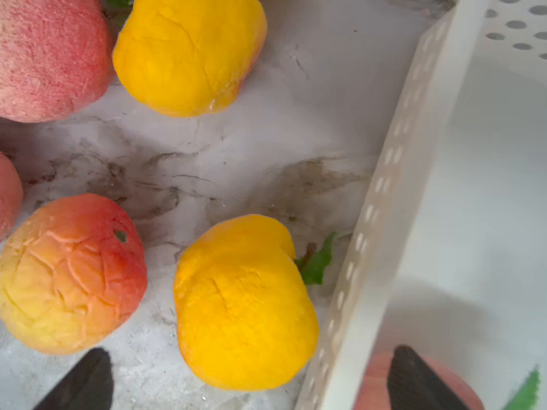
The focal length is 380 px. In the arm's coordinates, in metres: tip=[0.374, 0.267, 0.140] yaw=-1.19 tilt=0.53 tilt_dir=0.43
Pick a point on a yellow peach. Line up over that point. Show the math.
Yellow peach: at (244, 302)
Where the gripper would land: (257, 300)
Gap right in the image: about -0.005 m
Gap up in the image: about -0.001 m
Image right, in the arm's axes = (cos(yaw), sin(yaw)) = (cos(-1.19), sin(-1.19)) = (0.372, -0.928)
Image up, in the arm's axes = (-sin(yaw), cos(yaw)) = (0.928, 0.372)
Move = gap right * image right + gap up * image up = -0.005 * (0.372, -0.928) + (-0.001) * (0.928, 0.372) = (-0.003, 0.004) m
New position = tip + move = (0.374, 0.267) + (-0.003, 0.004) = (0.371, 0.271) m
Length of the move = sqrt((-0.003)^2 + 0.004^2) = 0.005 m
Lined up already (within 0.02 m)? 0.005 < 0.02, so yes
